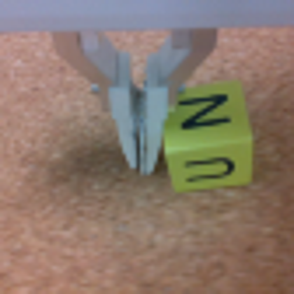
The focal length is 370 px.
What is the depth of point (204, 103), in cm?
15.5
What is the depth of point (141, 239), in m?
0.16
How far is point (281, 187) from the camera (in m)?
0.17
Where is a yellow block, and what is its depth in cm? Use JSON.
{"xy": [208, 134], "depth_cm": 14.7}
